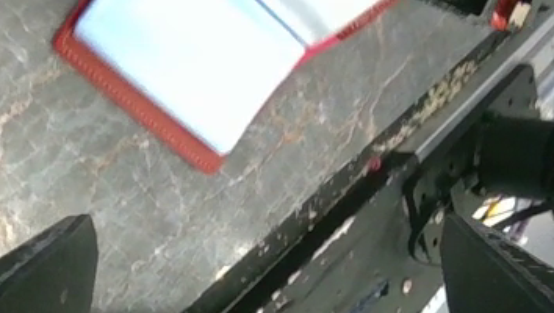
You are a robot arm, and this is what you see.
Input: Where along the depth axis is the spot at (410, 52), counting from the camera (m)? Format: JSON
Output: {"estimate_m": 0.464}
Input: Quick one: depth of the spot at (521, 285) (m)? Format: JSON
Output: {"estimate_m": 0.103}
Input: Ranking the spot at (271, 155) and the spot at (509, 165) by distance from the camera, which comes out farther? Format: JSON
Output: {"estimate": "spot at (509, 165)"}
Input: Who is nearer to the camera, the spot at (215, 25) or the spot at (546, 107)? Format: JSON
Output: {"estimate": "spot at (215, 25)"}
